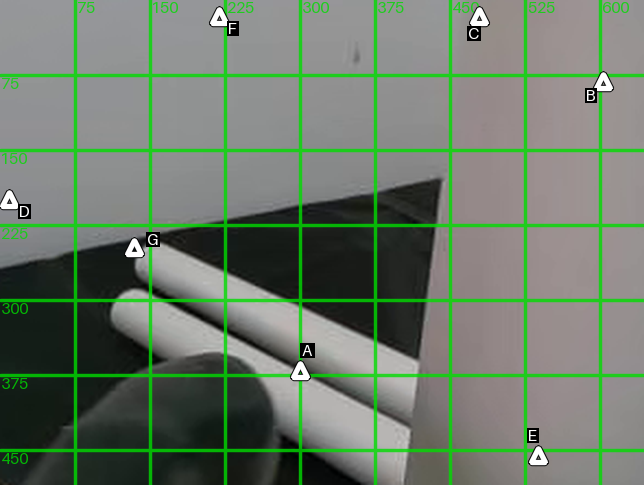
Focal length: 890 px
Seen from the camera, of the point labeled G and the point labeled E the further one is the point labeled G.
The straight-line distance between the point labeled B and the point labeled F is 494 mm.
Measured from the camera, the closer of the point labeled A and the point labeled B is the point labeled B.
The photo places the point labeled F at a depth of 540 mm.
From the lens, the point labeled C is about 74 mm away.
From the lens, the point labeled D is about 487 mm away.
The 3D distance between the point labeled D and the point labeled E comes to 452 mm.
